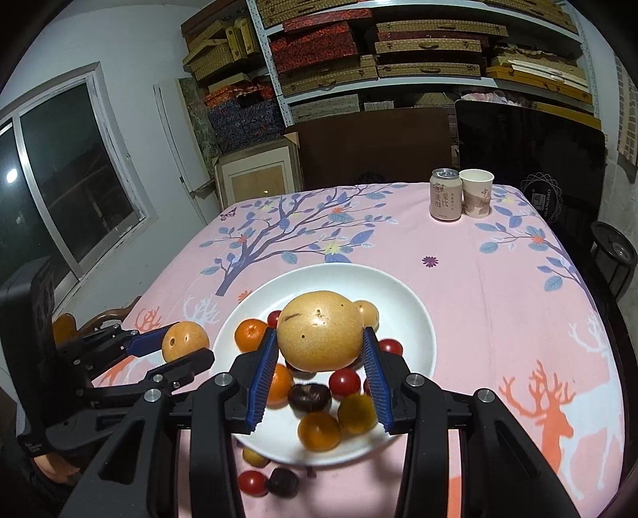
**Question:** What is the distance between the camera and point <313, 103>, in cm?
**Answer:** Looking through the camera, point <313, 103> is about 114.4 cm away.

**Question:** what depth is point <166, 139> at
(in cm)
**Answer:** Point <166, 139> has a depth from the camera of 115.3 cm.

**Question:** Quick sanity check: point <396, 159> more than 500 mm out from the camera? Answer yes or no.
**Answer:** Yes

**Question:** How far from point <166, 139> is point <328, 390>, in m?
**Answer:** As the crow flies, point <328, 390> to point <166, 139> is 1.652 m.

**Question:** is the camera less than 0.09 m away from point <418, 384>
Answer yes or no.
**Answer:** Yes

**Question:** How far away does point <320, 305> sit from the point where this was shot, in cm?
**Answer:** The depth of point <320, 305> is 10.9 cm.

